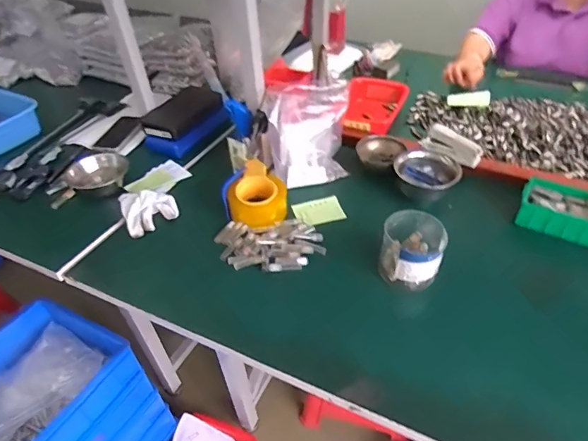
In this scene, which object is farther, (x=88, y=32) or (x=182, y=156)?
(x=88, y=32)

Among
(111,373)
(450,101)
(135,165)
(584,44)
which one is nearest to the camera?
(111,373)

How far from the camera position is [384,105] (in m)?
1.096

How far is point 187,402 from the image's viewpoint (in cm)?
122.8

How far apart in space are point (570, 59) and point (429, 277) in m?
0.903

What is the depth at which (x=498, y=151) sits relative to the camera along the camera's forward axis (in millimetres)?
951

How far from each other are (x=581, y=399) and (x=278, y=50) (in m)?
1.106

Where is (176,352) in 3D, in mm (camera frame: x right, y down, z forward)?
(-349, 397, 1223)

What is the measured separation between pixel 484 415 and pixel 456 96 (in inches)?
30.62

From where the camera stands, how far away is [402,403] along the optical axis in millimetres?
1050

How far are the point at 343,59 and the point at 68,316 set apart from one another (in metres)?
0.991

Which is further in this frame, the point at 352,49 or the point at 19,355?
the point at 352,49

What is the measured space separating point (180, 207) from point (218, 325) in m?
0.304

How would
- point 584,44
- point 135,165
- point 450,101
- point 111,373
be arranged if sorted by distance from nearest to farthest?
1. point 111,373
2. point 135,165
3. point 450,101
4. point 584,44

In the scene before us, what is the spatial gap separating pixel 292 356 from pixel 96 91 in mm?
888

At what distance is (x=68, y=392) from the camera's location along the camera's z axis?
81.9 cm

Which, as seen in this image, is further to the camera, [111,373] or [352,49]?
[352,49]

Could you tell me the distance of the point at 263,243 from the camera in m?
0.768

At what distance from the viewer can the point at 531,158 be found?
0.924 m

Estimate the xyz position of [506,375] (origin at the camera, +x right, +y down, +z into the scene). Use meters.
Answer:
(0.526, 0.384, 0.996)

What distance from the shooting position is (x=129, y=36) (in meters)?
1.018

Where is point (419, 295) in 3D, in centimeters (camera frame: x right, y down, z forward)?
(33.3, 20.3, 110.0)

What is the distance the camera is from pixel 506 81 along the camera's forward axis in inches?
47.57
